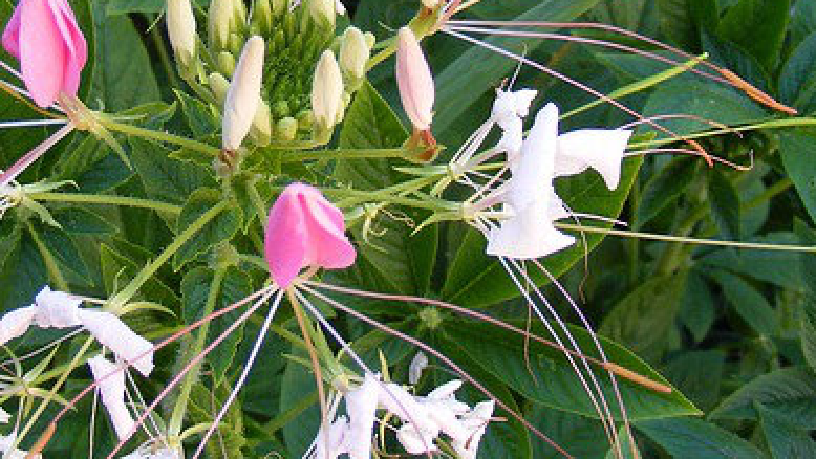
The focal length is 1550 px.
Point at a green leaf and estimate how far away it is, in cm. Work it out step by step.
Pixel: (556, 369)
Endpoints: (447, 338), (695, 407)
Size in the image = √((695 − 447)² + (407 − 338)²) = 257 px
True size ≈ 5.2 cm
Depth = focal length × true size ÷ size in the image = 1550 × 5.2 ÷ 257 = 31.4 cm
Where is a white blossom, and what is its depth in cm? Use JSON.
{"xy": [68, 319], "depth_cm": 26.0}
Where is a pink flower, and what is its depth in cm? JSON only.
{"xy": [47, 40], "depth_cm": 26.0}
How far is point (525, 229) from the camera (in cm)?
24.6
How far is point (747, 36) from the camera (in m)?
0.374
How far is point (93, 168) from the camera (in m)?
0.315
